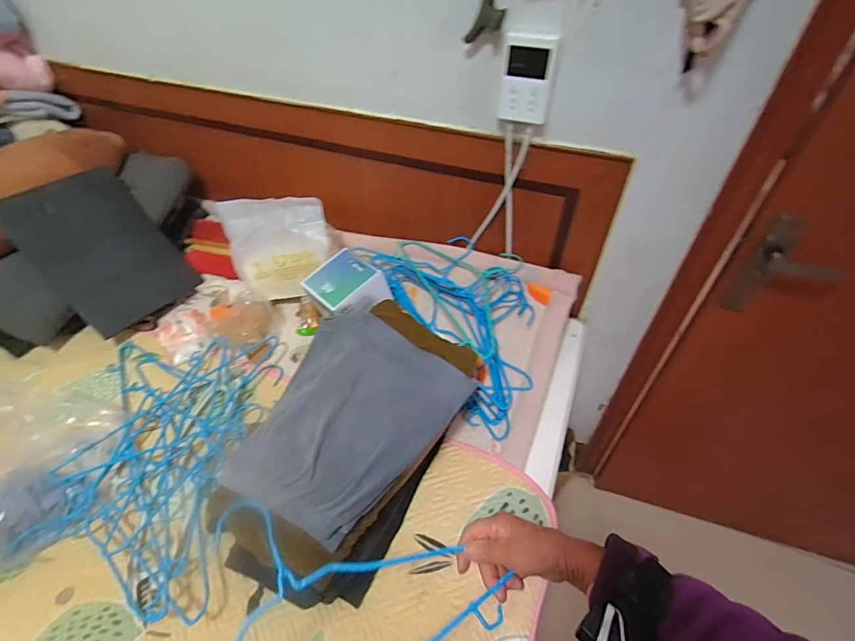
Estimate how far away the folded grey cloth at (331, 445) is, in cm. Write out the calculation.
Endpoints: (403, 331), (275, 517)
Real size ≈ 35.1 cm
Apparent size = √((403 - 275)² + (517 - 331)²) = 226 px
Focal length ≈ 440 px
Depth = focal length · real size / apparent size = 440 · 35.1 / 226 = 68.3 cm
